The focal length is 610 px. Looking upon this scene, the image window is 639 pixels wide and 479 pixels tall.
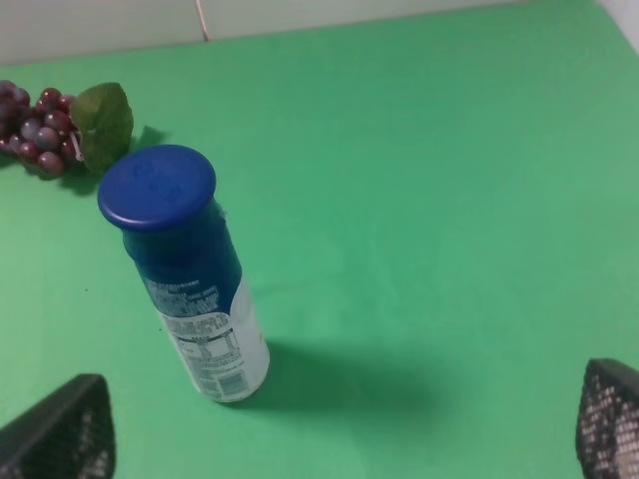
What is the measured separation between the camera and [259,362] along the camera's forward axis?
0.375 m

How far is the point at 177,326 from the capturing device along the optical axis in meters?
0.315

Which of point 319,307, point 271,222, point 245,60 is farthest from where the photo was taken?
point 245,60

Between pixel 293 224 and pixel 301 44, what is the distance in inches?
9.68

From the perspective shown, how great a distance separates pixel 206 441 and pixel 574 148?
0.372 meters

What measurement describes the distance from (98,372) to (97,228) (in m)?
0.135

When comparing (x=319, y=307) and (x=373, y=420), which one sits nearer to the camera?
(x=373, y=420)

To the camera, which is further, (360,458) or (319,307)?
(319,307)

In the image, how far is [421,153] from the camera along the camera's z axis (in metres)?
0.523

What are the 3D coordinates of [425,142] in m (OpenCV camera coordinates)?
(0.091, -0.086, 0.532)

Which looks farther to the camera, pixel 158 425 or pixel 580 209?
pixel 580 209

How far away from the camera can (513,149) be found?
51.7cm

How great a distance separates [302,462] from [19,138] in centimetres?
35.3

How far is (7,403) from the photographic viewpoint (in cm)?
40.3

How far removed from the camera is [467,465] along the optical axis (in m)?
0.356

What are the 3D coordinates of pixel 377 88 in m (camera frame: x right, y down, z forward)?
(0.054, -0.146, 0.584)

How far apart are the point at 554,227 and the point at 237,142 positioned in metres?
0.280

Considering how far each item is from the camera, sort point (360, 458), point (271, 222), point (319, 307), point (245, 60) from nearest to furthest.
point (360, 458), point (319, 307), point (271, 222), point (245, 60)

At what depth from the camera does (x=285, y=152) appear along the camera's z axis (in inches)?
21.22

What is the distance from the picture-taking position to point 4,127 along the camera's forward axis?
0.511 meters

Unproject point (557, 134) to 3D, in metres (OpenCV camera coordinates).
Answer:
(0.201, -0.091, 0.523)

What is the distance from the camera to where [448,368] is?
396mm

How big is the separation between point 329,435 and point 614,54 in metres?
0.454
